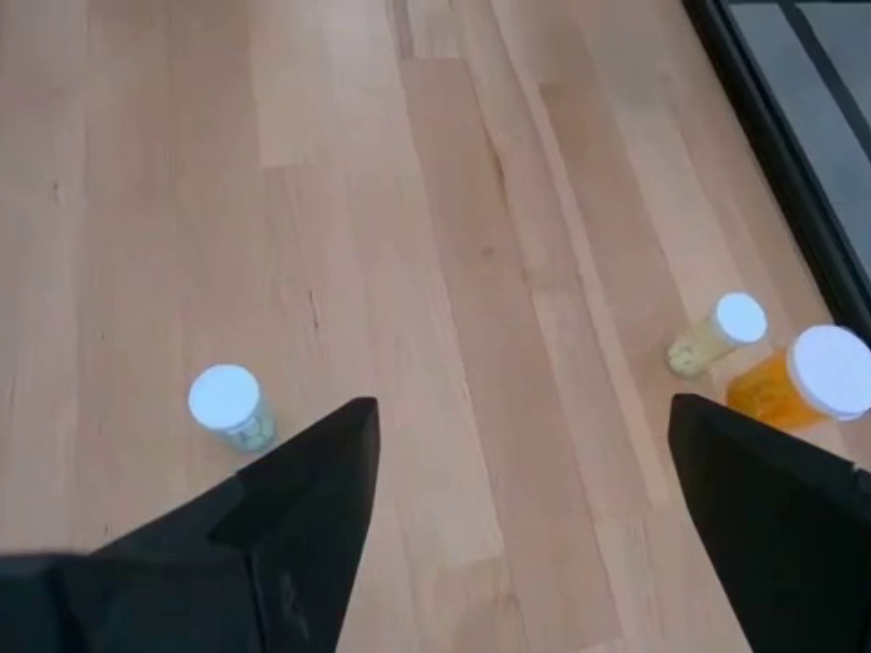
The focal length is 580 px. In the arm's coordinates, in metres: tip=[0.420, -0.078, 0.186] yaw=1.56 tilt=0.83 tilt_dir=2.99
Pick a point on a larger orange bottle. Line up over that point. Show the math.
Larger orange bottle: pixel (801, 380)
Where the gripper would land: (446, 539)
Error right in the picture ≈ 0.163 m
Error up in the picture ≈ 0.068 m
Picture right, in the arm's axes = (cos(yaw), sin(yaw)) = (cos(1.56), sin(1.56)) = (0.011, 1.000)
Picture up, in the arm's axes = (-sin(yaw), cos(yaw)) = (-1.000, 0.011)
Move = error right × picture right + error up × picture up = 0.163 × (0.011, 1.000) + 0.068 × (-1.000, 0.011) = (-0.066, 0.164) m
New position = tip + move = (0.420, -0.078) + (-0.066, 0.164) = (0.354, 0.086) m
Length of the move = √((-0.066)² + 0.164²) = 0.177 m
Lined up already (within 0.02 m)? 0.177 ≥ 0.02, so no
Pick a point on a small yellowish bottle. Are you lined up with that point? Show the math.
Small yellowish bottle: pixel (719, 334)
Where the gripper would land: (446, 539)
Error right in the picture ≈ 0.131 m
Error up in the picture ≈ 0.094 m
Picture right, in the arm's axes = (cos(yaw), sin(yaw)) = (cos(1.56), sin(1.56)) = (0.011, 1.000)
Picture up, in the arm's axes = (-sin(yaw), cos(yaw)) = (-1.000, 0.011)
Move = error right × picture right + error up × picture up = 0.131 × (0.011, 1.000) + 0.094 × (-1.000, 0.011) = (-0.093, 0.132) m
New position = tip + move = (0.420, -0.078) + (-0.093, 0.132) = (0.327, 0.054) m
Length of the move = √((-0.093)² + 0.132²) = 0.161 m
Lined up (within 0.02 m)? 0.161 ≥ 0.02, so no
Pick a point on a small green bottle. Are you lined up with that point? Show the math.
Small green bottle: pixel (229, 407)
Where the gripper would land: (446, 539)
Error right in the picture ≈ -0.093 m
Error up in the picture ≈ 0.041 m
Picture right, in the arm's axes = (cos(yaw), sin(yaw)) = (cos(1.56), sin(1.56)) = (0.011, 1.000)
Picture up, in the arm's axes = (-sin(yaw), cos(yaw)) = (-1.000, 0.011)
Move = error right × picture right + error up × picture up = -0.093 × (0.011, 1.000) + 0.041 × (-1.000, 0.011) = (-0.042, -0.093) m
New position = tip + move = (0.420, -0.078) + (-0.042, -0.093) = (0.378, -0.171) m
Length of the move = √((-0.042)² + (-0.093)²) = 0.102 m
Lined up (within 0.02 m)? 0.102 ≥ 0.02, so no
